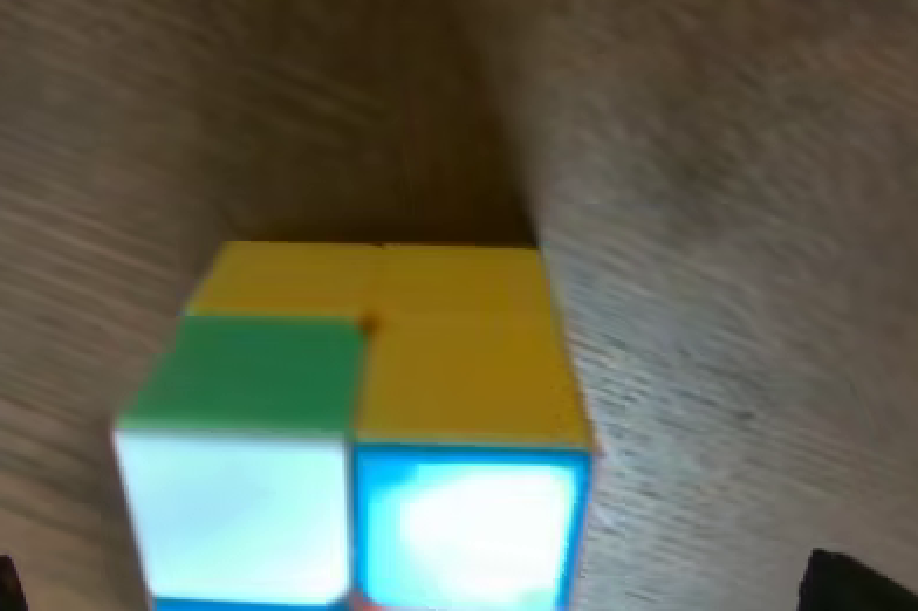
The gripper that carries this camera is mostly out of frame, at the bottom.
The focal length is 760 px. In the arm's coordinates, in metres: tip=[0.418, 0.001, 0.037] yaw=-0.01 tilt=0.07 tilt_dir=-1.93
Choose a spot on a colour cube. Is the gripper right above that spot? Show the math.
Colour cube: at (357, 445)
Where the gripper would land: (392, 601)
Gap right in the image ≈ -0.004 m
Gap up in the image ≈ 0.029 m
Image right, in the arm's axes = (cos(yaw), sin(yaw)) = (cos(-0.01), sin(-0.01)) = (1.000, -0.010)
Image up, in the arm's axes = (-sin(yaw), cos(yaw)) = (0.010, 1.000)
Move = gap right * image right + gap up * image up = -0.004 * (1.000, -0.010) + 0.029 * (0.010, 1.000) = (-0.004, 0.029) m
New position = tip + move = (0.418, 0.001) + (-0.004, 0.029) = (0.414, 0.030) m
Distance to move = sqrt((-0.004)^2 + 0.029^2) = 0.029 m
Lined up (within 0.02 m)? 0.029 >= 0.02, so no
